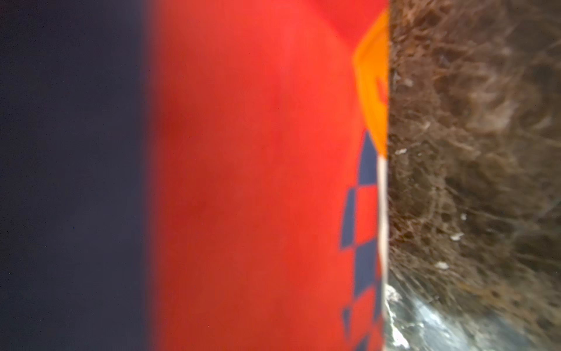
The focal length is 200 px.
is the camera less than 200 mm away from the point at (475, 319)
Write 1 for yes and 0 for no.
1
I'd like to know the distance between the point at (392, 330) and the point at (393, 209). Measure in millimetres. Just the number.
62
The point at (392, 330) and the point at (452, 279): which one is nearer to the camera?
point at (452, 279)
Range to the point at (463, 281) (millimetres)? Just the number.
77
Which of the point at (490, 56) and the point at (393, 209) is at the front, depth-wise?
point at (490, 56)
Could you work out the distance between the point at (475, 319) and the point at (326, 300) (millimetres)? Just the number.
59
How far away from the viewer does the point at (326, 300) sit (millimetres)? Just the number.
75
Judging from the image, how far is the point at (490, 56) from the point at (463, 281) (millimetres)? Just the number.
76
